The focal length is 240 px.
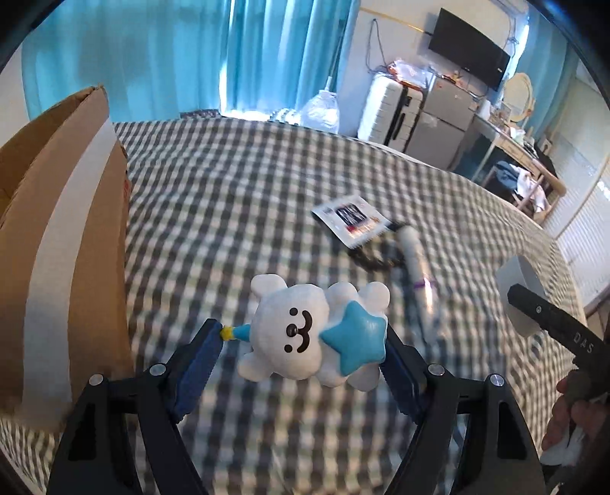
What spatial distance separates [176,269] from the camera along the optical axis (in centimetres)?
19.3

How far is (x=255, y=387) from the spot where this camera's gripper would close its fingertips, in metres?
0.068

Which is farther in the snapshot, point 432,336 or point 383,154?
point 383,154

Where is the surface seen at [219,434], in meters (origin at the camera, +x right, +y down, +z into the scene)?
(-0.054, 0.123, 0.125)

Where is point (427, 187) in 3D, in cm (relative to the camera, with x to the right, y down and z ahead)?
(19.2, -10.6, 29.4)

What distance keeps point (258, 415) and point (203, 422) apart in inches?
1.62

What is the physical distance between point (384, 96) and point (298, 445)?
1600 millimetres

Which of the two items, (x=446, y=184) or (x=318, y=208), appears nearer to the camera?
(x=318, y=208)

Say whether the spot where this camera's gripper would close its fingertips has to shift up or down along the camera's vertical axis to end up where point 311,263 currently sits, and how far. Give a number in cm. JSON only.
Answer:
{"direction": "up", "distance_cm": 3.2}

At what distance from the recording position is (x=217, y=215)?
0.231 metres

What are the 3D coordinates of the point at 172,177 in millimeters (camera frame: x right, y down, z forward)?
(-154, -104, 252)

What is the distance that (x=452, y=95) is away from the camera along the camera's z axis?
3.223 ft

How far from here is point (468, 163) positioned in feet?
4.789

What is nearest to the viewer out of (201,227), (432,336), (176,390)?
(176,390)

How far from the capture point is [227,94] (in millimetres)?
1527

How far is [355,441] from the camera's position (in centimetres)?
13.2

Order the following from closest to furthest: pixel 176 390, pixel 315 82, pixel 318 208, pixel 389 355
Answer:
1. pixel 176 390
2. pixel 389 355
3. pixel 318 208
4. pixel 315 82

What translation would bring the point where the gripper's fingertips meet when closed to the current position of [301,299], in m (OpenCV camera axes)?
(0.002, -0.019, -0.036)

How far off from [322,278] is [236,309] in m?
0.081

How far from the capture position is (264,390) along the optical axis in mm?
151

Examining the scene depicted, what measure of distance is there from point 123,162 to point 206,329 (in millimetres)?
211

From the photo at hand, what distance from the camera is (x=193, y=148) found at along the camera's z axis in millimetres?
277

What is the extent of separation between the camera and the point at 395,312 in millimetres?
201

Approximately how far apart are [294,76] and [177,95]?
39.25 inches

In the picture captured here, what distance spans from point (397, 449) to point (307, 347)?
0.145 meters

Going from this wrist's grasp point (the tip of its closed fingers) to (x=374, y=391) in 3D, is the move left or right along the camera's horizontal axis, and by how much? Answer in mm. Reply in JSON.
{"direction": "right", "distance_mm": 63}
